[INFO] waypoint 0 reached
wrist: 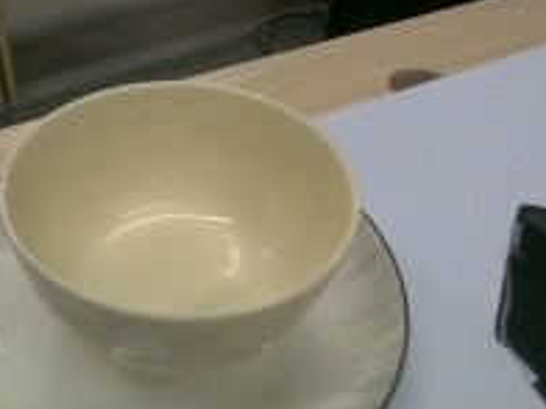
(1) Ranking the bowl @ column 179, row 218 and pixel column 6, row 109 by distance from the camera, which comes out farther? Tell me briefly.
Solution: pixel column 6, row 109
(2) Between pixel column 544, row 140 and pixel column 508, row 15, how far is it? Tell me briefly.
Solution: 8.1 inches or so.
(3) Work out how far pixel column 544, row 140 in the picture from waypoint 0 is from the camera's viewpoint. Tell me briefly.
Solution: 14.6 inches, roughly.
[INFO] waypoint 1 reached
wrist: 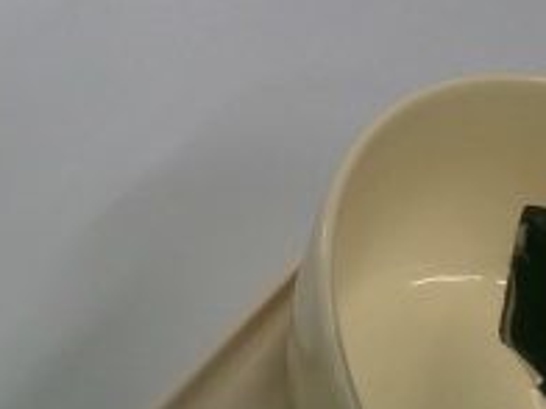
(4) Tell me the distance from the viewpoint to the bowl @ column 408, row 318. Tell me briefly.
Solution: I'd estimate 6.9 inches.
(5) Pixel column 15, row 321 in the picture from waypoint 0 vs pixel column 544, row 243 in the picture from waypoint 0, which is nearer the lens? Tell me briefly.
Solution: Pixel column 544, row 243 in the picture from waypoint 0 sits closer.
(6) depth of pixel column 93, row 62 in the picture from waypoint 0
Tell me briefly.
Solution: Its depth is about 58.1 inches.
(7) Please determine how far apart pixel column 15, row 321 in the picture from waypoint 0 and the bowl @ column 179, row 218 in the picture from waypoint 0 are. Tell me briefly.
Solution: Best guess: 3.4 inches.
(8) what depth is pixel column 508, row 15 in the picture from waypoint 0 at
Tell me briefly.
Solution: Estimated at 21.0 inches.
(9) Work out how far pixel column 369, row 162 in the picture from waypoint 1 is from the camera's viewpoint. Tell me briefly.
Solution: Somewhere near 5.2 inches.
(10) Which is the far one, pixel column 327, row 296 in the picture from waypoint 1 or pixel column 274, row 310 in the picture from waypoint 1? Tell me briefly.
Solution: pixel column 274, row 310 in the picture from waypoint 1
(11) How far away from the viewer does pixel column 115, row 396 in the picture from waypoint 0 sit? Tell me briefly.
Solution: I'd estimate 8.4 inches.
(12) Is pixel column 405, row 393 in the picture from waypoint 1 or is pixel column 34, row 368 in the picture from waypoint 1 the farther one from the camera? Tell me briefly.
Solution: Pixel column 405, row 393 in the picture from waypoint 1 is further away.
